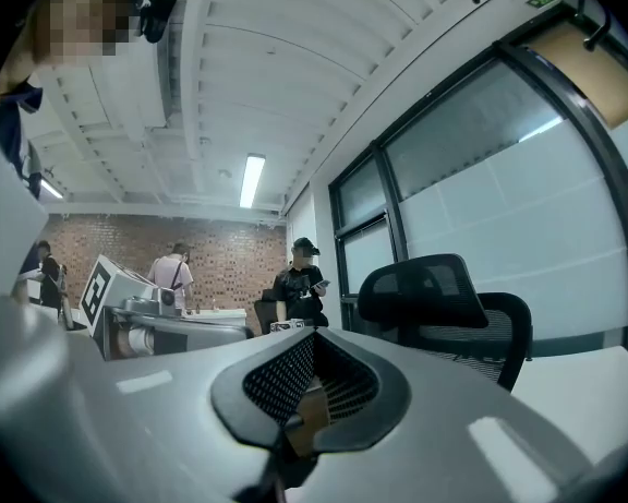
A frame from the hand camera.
Prompt: Depth check: is point (360,100) in front of point (239,167) from the camera's point of view?
A: No
B: Yes
Response: B

Prompt: Find the real distance, not the image one, between point (302,321) and point (413,231).
A: 3.8 ft
B: 2.1 ft
C: 7.1 ft
D: 1.1 ft
Response: A

Prompt: Of the two, point (260,164) and point (302,321), which one is farther back?
A: point (302,321)
B: point (260,164)
Response: B

Prompt: Is the distance from the camera to point (219,172) greater than the distance to point (413,231)?
A: No
B: Yes
Response: B

Prompt: Say the depth of point (286,208).
A: 10.4 ft
B: 5.8 ft
Response: A

Prompt: What is the true 3D distance from point (286,208) to point (360,100)?
A: 7.4 ft
B: 10.8 ft
Response: A

